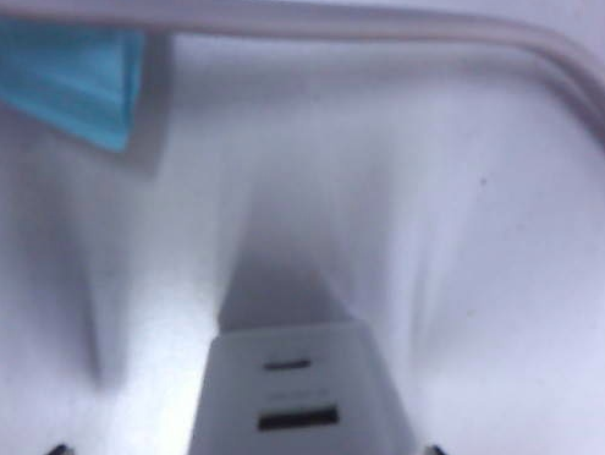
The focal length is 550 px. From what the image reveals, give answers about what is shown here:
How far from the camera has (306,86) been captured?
0.330 ft

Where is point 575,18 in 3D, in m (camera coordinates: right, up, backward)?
(0.048, 0.037, -0.100)

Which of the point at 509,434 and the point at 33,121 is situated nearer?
the point at 33,121

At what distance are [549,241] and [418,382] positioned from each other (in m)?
0.04

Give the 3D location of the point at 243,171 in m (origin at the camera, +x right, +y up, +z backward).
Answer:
(-0.011, 0.010, -0.104)

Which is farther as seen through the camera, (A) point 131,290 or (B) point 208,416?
(A) point 131,290

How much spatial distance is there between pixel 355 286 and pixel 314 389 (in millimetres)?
25

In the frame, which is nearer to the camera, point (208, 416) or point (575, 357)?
point (208, 416)

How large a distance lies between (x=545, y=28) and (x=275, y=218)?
0.195 ft

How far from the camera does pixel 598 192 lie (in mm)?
109

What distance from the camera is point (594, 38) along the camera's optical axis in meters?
0.10

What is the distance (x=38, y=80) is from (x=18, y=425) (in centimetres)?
7.8

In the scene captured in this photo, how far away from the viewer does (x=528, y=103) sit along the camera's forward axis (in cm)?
10.3

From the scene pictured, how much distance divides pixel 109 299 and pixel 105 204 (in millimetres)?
19

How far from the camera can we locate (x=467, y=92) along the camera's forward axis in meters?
0.10

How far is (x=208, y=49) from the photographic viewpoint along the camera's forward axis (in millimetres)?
98

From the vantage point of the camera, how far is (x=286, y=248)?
0.11 m

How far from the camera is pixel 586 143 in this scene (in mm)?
106

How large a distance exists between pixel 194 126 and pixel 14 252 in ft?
0.14

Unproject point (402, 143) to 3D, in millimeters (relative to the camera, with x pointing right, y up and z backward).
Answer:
(19, 16, -104)

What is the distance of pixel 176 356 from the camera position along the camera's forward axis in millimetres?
115
